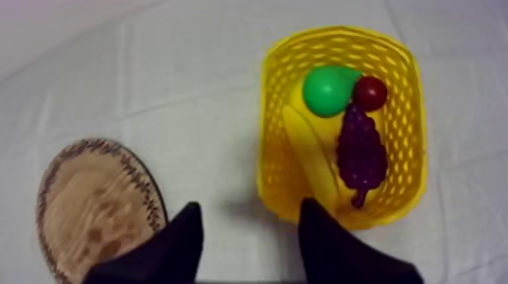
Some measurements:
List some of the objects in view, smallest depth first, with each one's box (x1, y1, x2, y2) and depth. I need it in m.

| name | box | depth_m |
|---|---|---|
| yellow plastic basket | [257, 26, 427, 230] | 0.330 |
| purple toy grapes | [336, 103, 388, 208] | 0.336 |
| green toy fruit | [302, 66, 361, 118] | 0.346 |
| red toy fruit | [353, 76, 388, 112] | 0.346 |
| brown oval plate | [36, 139, 168, 284] | 0.424 |

